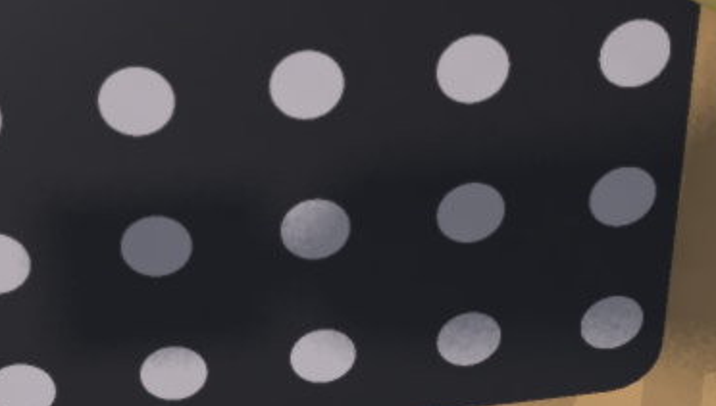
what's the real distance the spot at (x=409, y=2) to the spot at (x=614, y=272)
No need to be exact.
62 millimetres
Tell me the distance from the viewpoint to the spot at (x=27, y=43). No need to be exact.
176 millimetres
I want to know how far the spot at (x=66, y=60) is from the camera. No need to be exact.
179 millimetres
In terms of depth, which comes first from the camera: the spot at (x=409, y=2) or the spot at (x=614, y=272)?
the spot at (x=409, y=2)
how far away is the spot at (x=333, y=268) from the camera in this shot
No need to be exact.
203 millimetres
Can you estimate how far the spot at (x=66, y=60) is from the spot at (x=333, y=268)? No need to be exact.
55 millimetres
